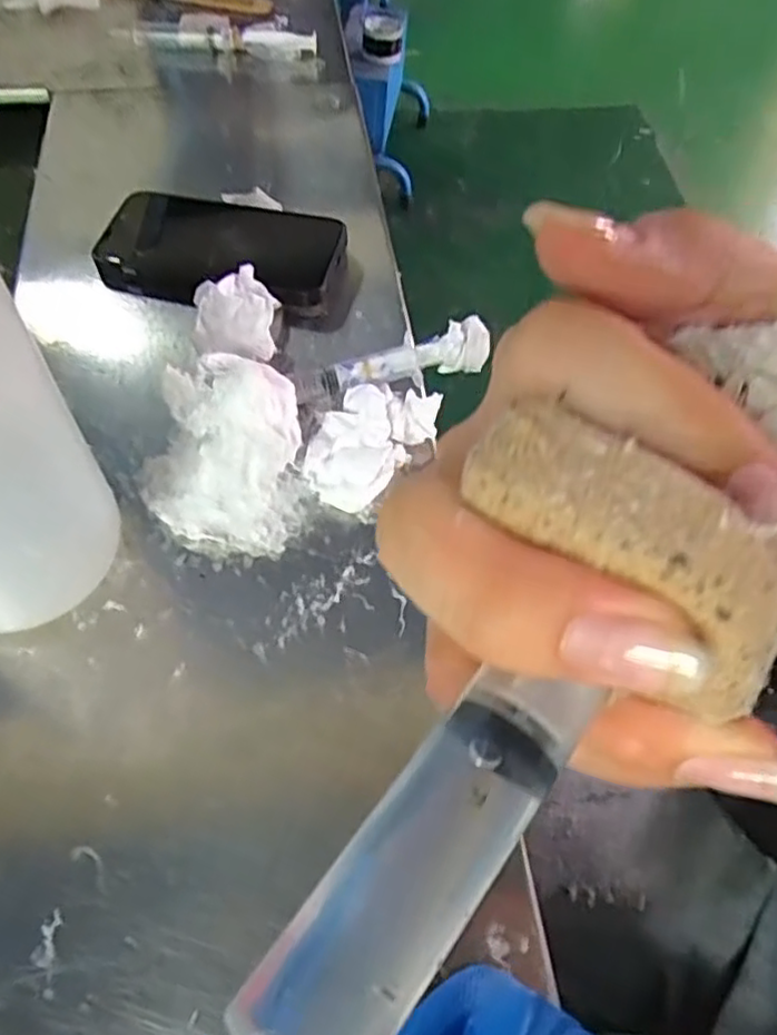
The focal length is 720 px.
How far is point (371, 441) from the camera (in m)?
0.363
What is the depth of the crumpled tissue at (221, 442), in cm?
35.1
